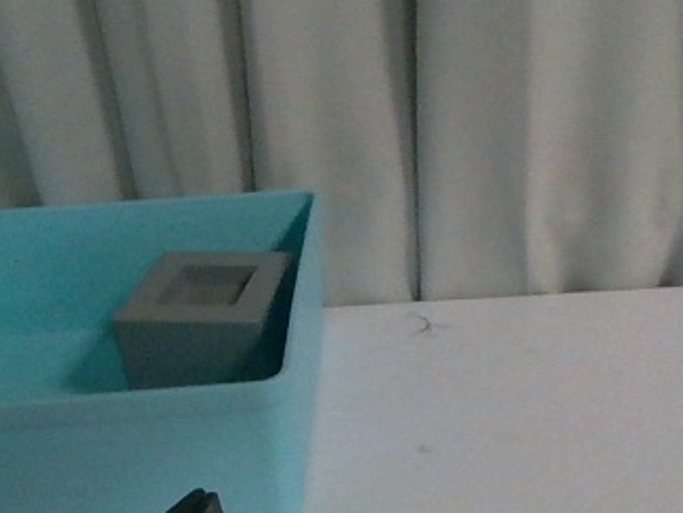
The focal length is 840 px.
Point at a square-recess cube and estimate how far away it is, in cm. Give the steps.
Pixel: (193, 325)
Endpoints: (114, 320), (271, 320)
Size in pixels = 271 - 114 = 157 px
Physical size ≈ 9.2 cm
Depth = focal length × physical size / size in pixels = 840 × 9.2 / 157 = 49.2 cm
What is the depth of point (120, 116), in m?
0.56
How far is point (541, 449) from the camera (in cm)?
51.4
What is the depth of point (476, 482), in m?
0.49
